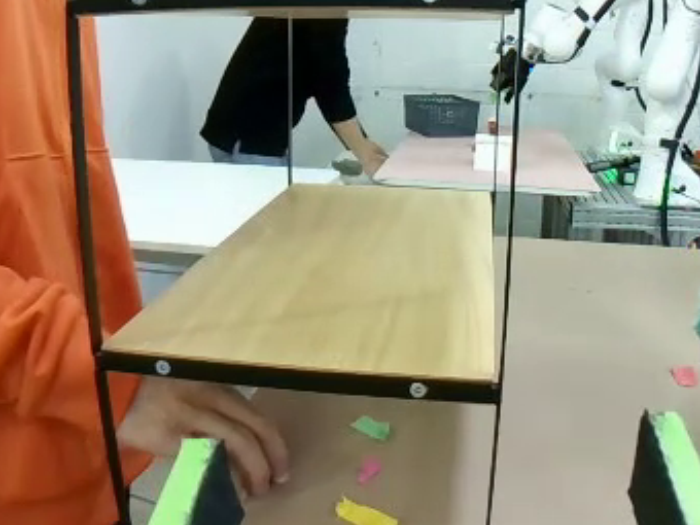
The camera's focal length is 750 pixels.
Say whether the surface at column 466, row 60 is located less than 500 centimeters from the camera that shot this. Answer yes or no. yes
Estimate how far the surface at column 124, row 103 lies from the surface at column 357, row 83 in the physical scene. 159.0 centimeters
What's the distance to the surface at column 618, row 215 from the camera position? 198.7 centimeters
